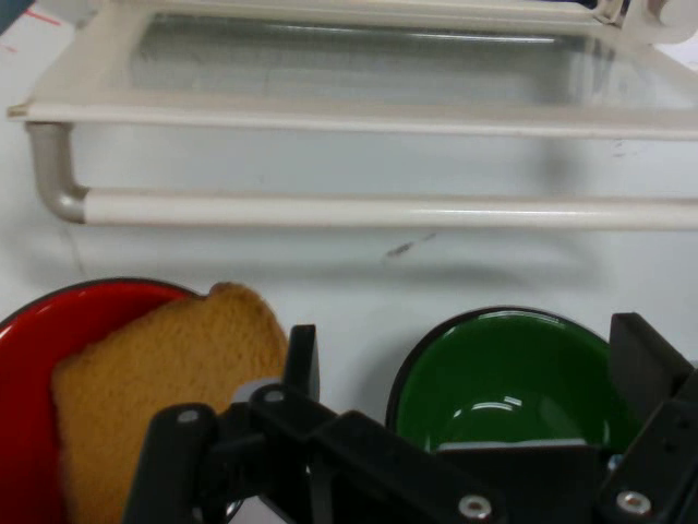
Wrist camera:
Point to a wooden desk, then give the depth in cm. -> This photo doesn't show any wooden desk.
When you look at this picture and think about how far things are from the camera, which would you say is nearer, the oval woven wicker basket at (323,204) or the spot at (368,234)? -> I can't see the oval woven wicker basket here.
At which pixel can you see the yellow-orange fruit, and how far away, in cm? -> I don't see the yellow-orange fruit anywhere in the frame.
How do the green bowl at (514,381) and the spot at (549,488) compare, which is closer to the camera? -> That's the spot at (549,488).
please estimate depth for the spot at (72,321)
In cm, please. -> Roughly 35.9 cm.
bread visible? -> yes
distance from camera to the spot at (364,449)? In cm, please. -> The spot at (364,449) sits about 10.8 cm away.
